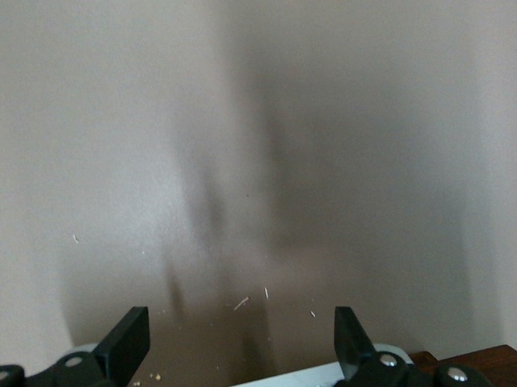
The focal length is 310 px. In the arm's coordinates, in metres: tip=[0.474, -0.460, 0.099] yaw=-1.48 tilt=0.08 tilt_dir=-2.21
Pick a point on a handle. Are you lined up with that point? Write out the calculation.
Handle: at (307, 376)
Going straight down, the gripper lands at: (241, 250)
Gap right in the picture ≈ 0.051 m
Gap up in the picture ≈ -0.096 m
Picture right, in the arm's axes = (cos(yaw), sin(yaw)) = (cos(-1.48), sin(-1.48)) = (0.091, -0.996)
Picture up, in the arm's axes = (-sin(yaw), cos(yaw)) = (0.996, 0.091)
Move = gap right * picture right + gap up * picture up = 0.051 * (0.091, -0.996) + (-0.096) * (0.996, 0.091) = (-0.091, -0.060) m
Goal = tip + move = (0.474, -0.460) + (-0.091, -0.060) = (0.383, -0.520) m
Length of the move = sqrt((-0.091)^2 + (-0.060)^2) = 0.109 m
Lined up (within 0.02 m)? 0.109 >= 0.02, so no
